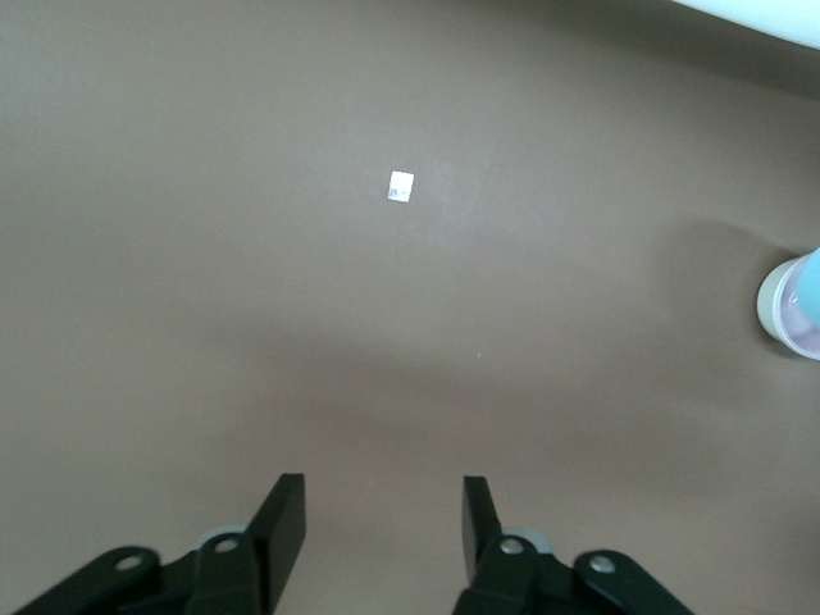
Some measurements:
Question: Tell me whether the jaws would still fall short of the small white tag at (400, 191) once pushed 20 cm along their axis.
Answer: Yes.

